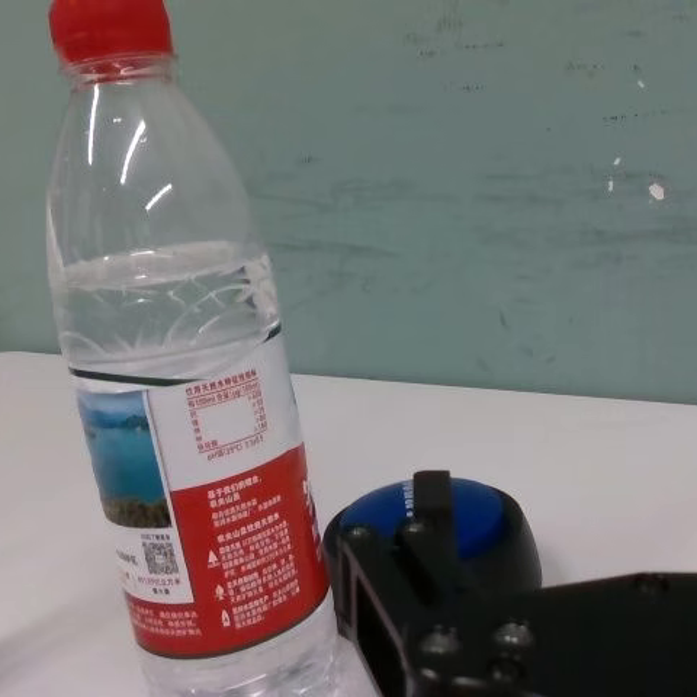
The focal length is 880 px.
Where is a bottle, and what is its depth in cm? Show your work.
Position in the image: (159, 267)
Endpoints: (70, 369), (279, 331)
Apparent size = √((279 - 70)² + (369 - 331)²) = 212 px
Actual size ≈ 5.9 cm
Distance = focal length · actual size / apparent size = 880 · 5.9 / 212 = 24.5 cm
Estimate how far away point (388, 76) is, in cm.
56.3
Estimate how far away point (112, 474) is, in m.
0.252
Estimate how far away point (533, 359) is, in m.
0.566
